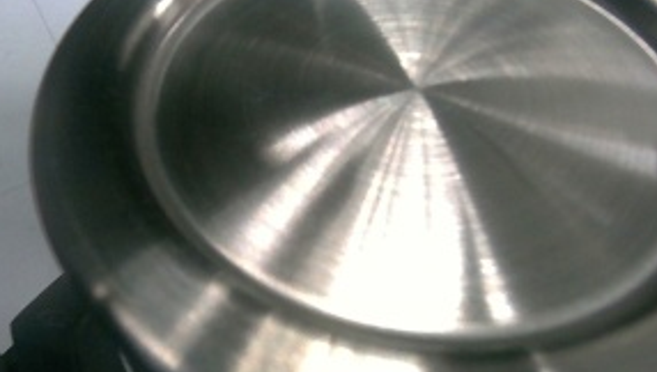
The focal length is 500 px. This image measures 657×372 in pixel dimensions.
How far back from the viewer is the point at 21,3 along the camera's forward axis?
298 mm

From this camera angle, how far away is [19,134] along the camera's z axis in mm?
234

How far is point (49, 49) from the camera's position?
27.3 cm

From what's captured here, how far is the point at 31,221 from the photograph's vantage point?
20.4cm

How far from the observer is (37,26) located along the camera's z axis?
11.23 inches

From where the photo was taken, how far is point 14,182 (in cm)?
21.7

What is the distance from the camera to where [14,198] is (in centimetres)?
21.1
